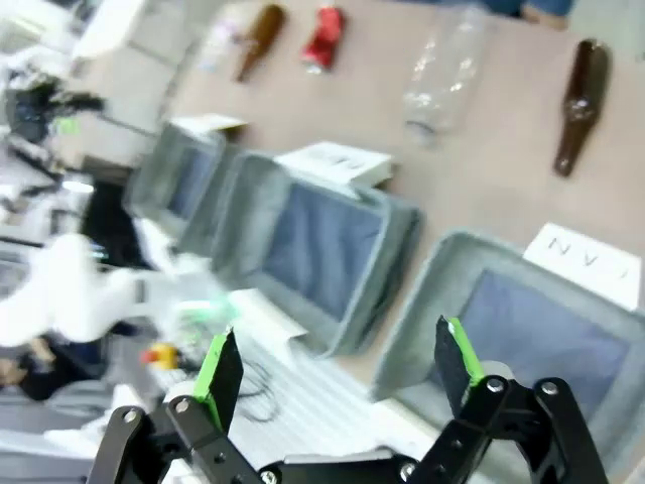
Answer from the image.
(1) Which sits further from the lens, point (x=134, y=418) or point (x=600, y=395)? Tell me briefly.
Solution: Point (x=600, y=395) is deeper.
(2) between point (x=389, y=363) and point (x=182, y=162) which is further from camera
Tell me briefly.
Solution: Point (x=182, y=162), by depth.
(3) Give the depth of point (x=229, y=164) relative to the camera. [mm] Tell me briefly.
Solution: Looks like 615 millimetres.
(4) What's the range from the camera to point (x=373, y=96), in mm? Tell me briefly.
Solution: Its depth is about 548 millimetres.
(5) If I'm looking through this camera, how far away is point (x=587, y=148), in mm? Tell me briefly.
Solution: Approximately 360 millimetres.
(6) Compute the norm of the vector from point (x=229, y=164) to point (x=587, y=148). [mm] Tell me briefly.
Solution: Around 553 millimetres.
